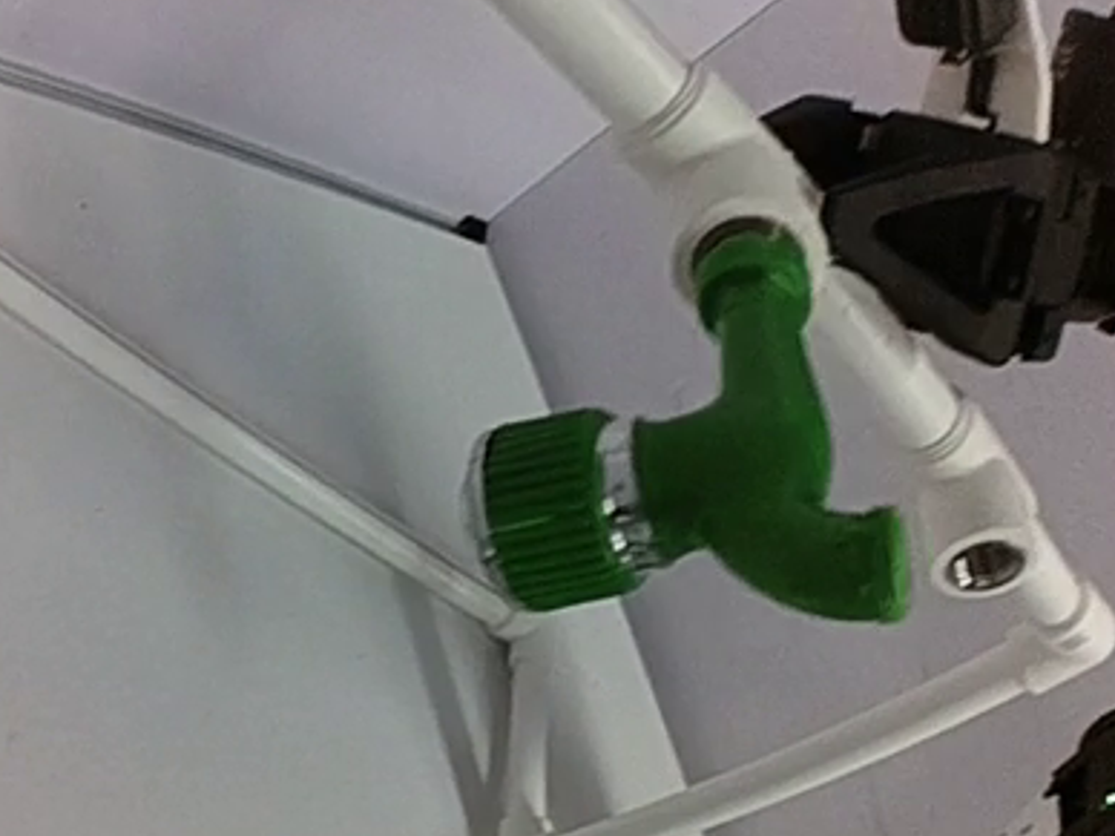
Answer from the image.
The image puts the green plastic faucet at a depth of 17.8cm.
